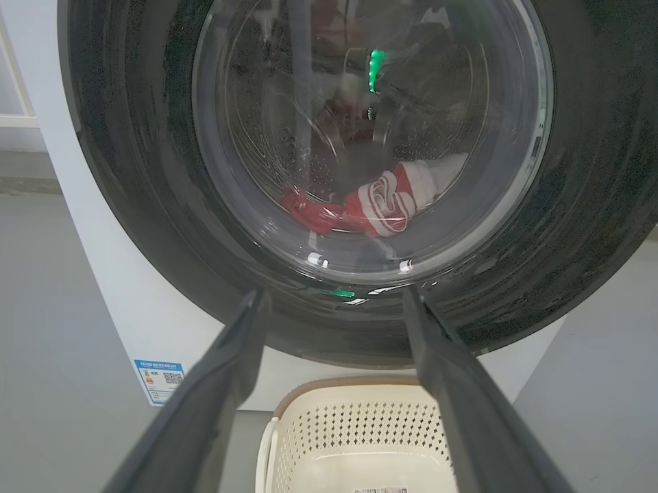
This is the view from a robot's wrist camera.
Relative to the camera, the basket near (355, 410) sits at a depth of 467mm.
Of the door near (628, 171) and pixel (125, 437), the more distant from the viewpoint is pixel (125, 437).
In camera coordinates, pixel (7, 142) has a depth of 1090mm.
The camera depth at pixel (35, 177) is 1034mm.
The distance of the basket near (355, 410) from the door near (628, 171) is about 415mm.
Measured from the camera, pixel (602, 441) is 512mm away.
The camera's distance to pixel (360, 464) comes out to 477mm.
From where the picture was taken, pixel (486, 244) is about 336mm away.
